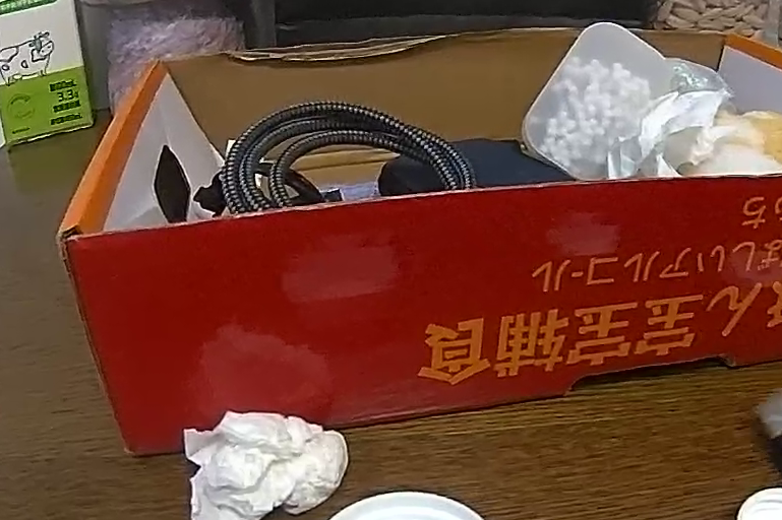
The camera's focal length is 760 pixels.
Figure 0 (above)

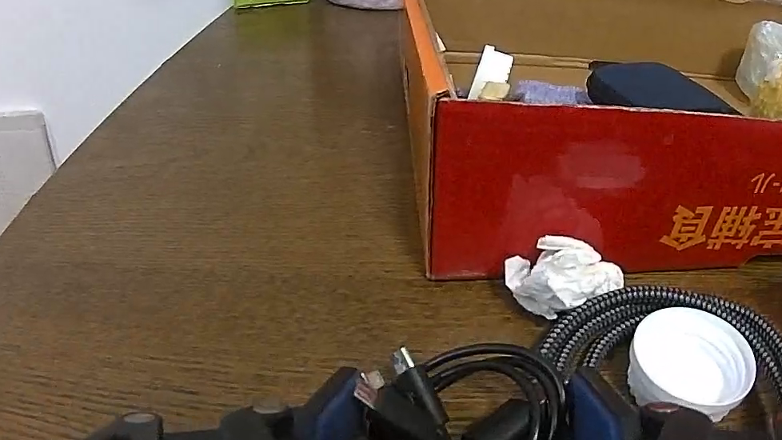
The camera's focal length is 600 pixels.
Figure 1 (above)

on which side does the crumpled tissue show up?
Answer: Right
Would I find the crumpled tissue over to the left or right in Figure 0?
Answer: Left
